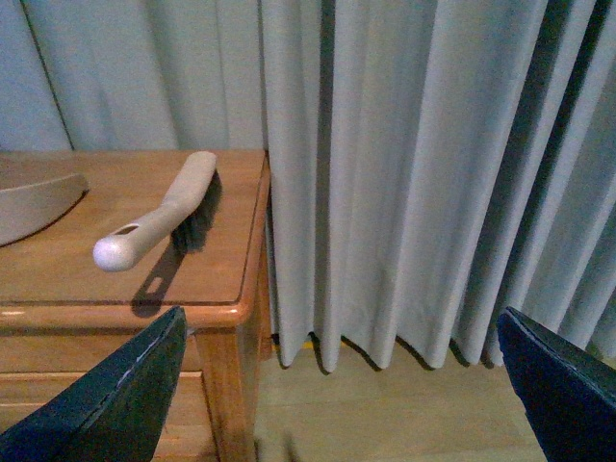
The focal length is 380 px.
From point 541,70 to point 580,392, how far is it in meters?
0.658

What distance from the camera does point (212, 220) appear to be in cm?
46.1

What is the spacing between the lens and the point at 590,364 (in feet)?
0.250

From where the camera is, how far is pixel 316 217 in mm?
756

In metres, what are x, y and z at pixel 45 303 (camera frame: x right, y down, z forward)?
(-0.233, 0.061, 0.338)

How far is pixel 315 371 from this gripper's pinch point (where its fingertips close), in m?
0.867

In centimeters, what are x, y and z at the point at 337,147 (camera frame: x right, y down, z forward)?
(4.8, -14.4, 62.8)

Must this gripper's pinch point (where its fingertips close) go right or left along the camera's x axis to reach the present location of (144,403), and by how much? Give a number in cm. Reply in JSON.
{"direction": "left", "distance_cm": 4.3}

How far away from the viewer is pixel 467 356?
2.943 feet

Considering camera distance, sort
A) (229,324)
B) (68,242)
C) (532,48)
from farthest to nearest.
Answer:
(532,48) > (68,242) > (229,324)

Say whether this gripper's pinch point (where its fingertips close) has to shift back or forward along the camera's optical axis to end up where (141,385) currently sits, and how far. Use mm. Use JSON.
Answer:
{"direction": "back", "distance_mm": 21}

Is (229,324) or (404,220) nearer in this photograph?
(229,324)

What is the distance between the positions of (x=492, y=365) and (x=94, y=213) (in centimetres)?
91.3

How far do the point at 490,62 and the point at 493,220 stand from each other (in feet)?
0.937

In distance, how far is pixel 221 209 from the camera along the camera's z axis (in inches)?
19.08

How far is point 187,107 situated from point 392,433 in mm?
747

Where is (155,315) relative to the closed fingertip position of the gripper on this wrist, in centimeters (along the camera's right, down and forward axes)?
(-14.0, 4.7, 23.1)

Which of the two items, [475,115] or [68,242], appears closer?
[68,242]

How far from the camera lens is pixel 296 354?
0.949 m

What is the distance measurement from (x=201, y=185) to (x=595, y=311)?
2.902 feet

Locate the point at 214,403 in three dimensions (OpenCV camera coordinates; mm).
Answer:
(-103, 184, 417)

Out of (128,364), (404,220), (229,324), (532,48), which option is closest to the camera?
(128,364)

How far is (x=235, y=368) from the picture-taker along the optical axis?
15.11 inches

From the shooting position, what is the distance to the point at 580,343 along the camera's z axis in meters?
0.888

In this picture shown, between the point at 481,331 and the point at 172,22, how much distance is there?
84.6 centimetres

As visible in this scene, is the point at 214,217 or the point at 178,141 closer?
the point at 214,217

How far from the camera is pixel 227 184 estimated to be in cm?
55.0
